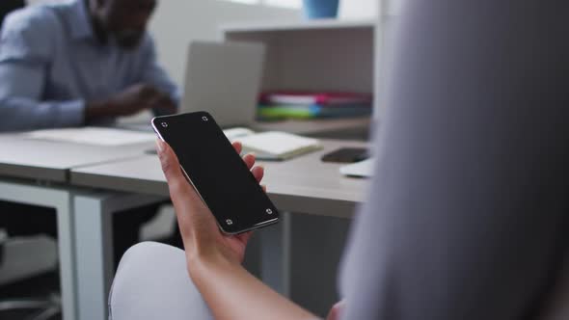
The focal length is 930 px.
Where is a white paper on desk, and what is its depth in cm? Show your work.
Position in the image: (93, 136)
Opposite edges: (26, 134), (155, 138)
Size in pixels = sqrt((155 - 26)^2 + (138 - 134)^2) = 129 px
Actual size: about 28.1 cm
Depth = focal length * actual size / size in pixels = 930 * 28.1 / 129 = 202.6 cm
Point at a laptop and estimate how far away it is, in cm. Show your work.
Position in the image: (220, 83)
Opposite edges: (121, 127), (264, 54)
Size in pixels = sqrt((264 - 121)^2 + (127 - 54)^2) = 161 px
Actual size: about 37.5 cm
Depth = focal length * actual size / size in pixels = 930 * 37.5 / 161 = 216.6 cm
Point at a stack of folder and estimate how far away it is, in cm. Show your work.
Position in the image: (313, 105)
Opposite edges: (259, 106), (371, 104)
Size in pixels = sqrt((371 - 259)^2 + (106 - 104)^2) = 112 px
Actual size: about 32.2 cm
Depth = focal length * actual size / size in pixels = 930 * 32.2 / 112 = 267.4 cm
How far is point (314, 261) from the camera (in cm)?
225.2
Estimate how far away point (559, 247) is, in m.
1.06
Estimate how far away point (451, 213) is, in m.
1.04
